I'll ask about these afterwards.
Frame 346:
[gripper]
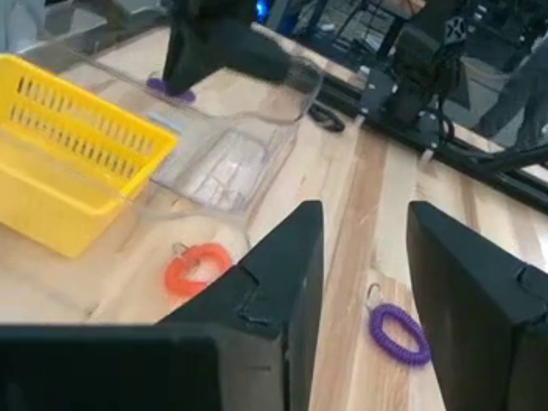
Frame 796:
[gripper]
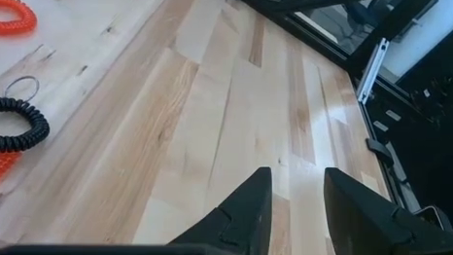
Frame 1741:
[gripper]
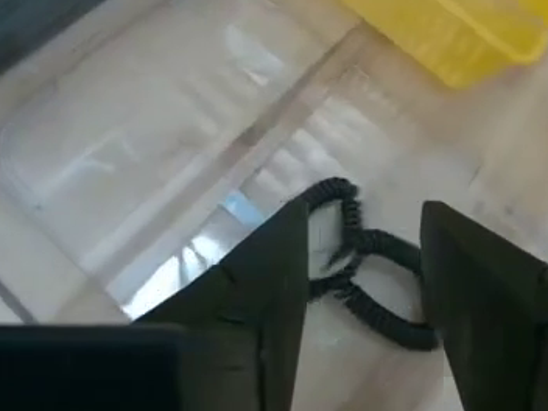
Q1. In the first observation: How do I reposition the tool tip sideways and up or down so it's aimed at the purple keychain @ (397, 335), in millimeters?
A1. Right: 49 mm, then down: 228 mm.

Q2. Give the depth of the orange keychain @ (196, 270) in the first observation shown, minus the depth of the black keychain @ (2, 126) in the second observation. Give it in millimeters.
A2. 156 mm.

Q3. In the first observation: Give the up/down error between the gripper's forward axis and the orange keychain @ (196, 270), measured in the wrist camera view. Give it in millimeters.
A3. Down: 158 mm.

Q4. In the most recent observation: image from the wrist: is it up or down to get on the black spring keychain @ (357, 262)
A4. Down.

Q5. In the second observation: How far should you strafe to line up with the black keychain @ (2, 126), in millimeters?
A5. Left: 190 mm.

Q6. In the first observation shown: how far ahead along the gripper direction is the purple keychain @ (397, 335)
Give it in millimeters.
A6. 226 mm.

